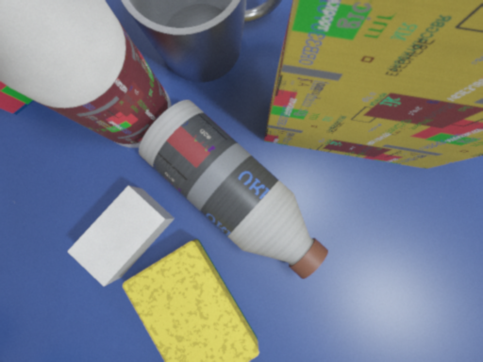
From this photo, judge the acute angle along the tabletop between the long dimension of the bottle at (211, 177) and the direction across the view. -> About 42°.
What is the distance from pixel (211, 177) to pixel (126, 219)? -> About 8 cm.
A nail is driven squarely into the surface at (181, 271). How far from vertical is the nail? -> About 0°.
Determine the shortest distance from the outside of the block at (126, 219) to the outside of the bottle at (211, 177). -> About 2 cm.
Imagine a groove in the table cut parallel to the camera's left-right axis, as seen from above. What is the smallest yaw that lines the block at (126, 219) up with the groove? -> About 48°.
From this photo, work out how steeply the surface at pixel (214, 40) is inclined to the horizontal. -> About 87°.
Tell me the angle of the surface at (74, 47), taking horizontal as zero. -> About 63°.
